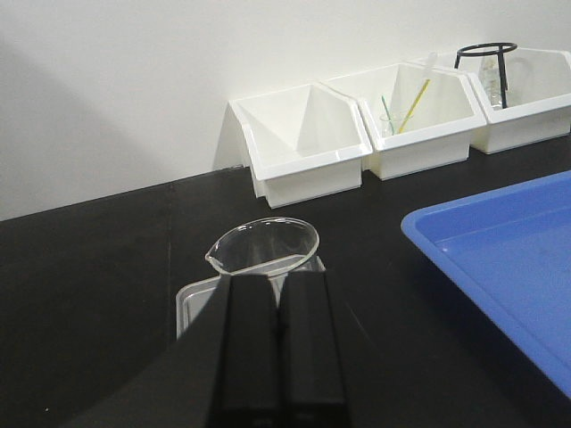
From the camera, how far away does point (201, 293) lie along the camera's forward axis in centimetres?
43.4

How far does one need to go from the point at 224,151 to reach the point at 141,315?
0.386 meters

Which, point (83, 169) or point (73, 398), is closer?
point (73, 398)

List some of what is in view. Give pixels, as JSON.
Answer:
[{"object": "glass beaker", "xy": [263, 245]}, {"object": "clear tray", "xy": [192, 299]}]

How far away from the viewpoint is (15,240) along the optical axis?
64.1 centimetres

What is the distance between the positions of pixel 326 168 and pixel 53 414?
38.7cm

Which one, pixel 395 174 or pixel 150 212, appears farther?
pixel 150 212

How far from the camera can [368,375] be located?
7.8cm

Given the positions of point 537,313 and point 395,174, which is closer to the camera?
point 537,313

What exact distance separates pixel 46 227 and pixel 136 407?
2.226 feet

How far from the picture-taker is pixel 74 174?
0.720 m

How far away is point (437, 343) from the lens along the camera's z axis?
1.078ft

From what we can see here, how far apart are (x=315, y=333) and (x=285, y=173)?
0.455 meters

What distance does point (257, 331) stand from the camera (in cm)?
9.4

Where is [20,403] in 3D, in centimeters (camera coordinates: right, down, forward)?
(-20.3, 16.3, 34.7)

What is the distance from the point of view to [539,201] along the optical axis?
45.1cm

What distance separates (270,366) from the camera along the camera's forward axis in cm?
8.3

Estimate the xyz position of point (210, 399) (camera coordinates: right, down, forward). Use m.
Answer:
(-0.010, 0.030, 0.066)
